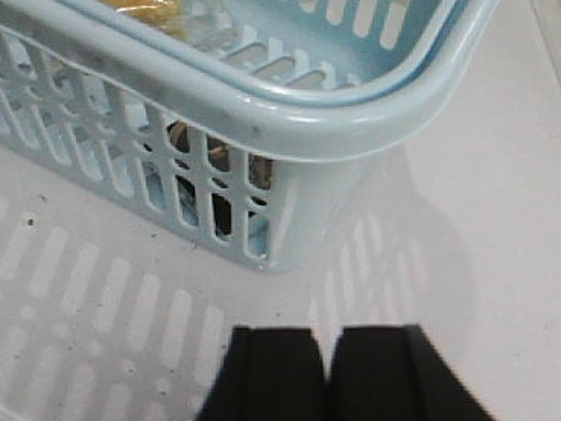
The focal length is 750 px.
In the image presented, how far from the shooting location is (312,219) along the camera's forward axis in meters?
0.343

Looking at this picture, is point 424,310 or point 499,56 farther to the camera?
point 499,56

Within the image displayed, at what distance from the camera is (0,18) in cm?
25.6

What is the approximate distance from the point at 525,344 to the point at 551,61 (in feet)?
0.697

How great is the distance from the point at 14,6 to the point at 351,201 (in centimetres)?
23.9

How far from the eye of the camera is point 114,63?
243mm

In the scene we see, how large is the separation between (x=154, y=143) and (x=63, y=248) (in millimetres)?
112

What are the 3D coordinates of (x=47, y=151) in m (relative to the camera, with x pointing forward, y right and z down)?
(0.404, -0.123, -0.032)

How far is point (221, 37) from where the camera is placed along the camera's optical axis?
48.6 cm

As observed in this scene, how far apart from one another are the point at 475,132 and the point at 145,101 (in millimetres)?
276

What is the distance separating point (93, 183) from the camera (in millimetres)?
410

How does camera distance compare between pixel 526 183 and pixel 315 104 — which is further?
pixel 526 183

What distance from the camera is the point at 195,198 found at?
1.236 feet

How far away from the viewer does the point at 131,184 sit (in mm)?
399

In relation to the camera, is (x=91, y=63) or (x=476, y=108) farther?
(x=476, y=108)

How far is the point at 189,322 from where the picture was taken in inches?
15.45

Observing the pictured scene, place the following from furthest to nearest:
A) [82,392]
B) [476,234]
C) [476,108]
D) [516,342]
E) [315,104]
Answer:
[476,108]
[476,234]
[516,342]
[82,392]
[315,104]

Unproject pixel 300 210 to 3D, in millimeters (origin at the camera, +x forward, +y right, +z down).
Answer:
(326, 9, 0)

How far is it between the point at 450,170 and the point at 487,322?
9.9cm

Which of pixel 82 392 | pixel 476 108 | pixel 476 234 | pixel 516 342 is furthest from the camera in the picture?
pixel 476 108

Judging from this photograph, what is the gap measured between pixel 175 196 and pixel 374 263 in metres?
0.122

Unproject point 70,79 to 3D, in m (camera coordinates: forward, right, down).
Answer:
(0.316, -0.087, -0.055)

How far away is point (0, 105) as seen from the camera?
381 millimetres
